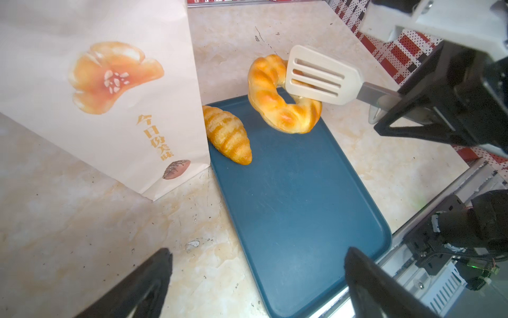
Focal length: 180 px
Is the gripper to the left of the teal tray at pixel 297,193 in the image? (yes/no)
Yes
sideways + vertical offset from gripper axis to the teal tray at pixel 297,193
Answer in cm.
7.7 cm right / 12.0 cm down
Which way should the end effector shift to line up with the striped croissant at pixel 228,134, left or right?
Left
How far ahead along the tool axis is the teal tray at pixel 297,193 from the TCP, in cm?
About 21.1 cm
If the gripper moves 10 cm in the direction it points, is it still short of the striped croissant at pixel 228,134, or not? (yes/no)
Yes
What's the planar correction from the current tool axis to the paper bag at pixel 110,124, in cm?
11.4 cm left / 4.7 cm up
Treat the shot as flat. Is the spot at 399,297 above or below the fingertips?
Below
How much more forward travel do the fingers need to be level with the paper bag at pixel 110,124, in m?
About 0.075 m
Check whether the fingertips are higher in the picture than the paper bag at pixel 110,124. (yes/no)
No
